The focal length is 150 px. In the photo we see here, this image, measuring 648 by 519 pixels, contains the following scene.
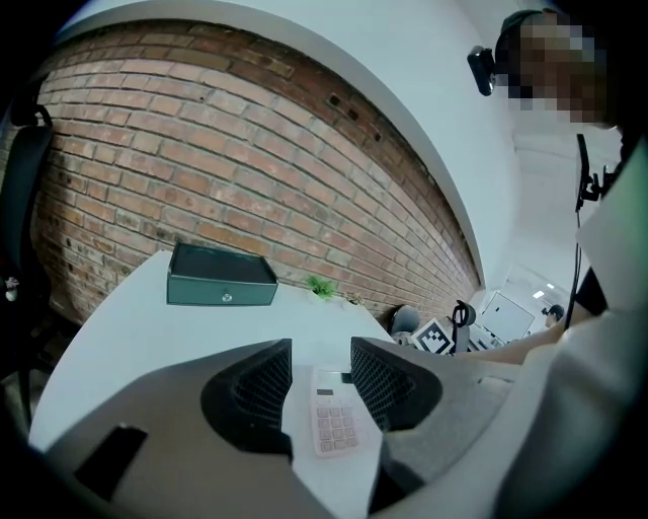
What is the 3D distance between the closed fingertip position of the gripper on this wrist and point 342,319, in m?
0.43

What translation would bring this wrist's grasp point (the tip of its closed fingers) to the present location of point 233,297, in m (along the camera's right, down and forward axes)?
(-0.214, 0.033, 0.205)

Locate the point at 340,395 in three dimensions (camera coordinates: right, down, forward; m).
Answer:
(0.032, 0.260, 0.234)

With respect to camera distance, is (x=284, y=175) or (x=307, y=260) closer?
(x=284, y=175)

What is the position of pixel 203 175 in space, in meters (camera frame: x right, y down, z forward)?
(-0.337, -0.234, 0.331)

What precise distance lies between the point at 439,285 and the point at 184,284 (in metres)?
1.55

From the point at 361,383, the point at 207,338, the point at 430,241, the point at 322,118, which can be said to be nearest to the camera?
the point at 361,383

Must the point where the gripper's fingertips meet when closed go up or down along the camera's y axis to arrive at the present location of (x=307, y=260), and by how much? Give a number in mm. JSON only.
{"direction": "up", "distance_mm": 52}

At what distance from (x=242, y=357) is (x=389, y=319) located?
3.651 feet

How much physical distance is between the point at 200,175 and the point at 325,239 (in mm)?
447

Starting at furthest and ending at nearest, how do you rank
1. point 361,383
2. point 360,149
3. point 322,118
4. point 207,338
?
point 360,149
point 322,118
point 207,338
point 361,383

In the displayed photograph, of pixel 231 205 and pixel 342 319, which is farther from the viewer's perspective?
pixel 342 319

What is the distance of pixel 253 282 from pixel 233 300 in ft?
0.21

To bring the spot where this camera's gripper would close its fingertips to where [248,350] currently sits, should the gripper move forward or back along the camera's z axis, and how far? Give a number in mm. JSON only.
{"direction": "back", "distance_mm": 40}

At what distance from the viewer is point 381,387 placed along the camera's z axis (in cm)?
6.4

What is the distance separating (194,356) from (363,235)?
0.63 metres

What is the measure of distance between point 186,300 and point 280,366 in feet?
1.00

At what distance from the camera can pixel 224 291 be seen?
0.29 m

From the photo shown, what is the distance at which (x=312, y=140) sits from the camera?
40.0 centimetres

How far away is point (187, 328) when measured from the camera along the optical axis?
0.21m

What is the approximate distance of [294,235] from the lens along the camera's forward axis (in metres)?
0.51

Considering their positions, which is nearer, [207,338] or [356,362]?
[356,362]

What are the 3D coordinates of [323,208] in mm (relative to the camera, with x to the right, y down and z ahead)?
(-1, -174, 504)

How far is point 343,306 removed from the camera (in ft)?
1.88

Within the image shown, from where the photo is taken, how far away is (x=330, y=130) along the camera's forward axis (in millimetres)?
402

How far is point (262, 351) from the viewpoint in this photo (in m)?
0.07

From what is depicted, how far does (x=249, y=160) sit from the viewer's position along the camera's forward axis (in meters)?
0.36
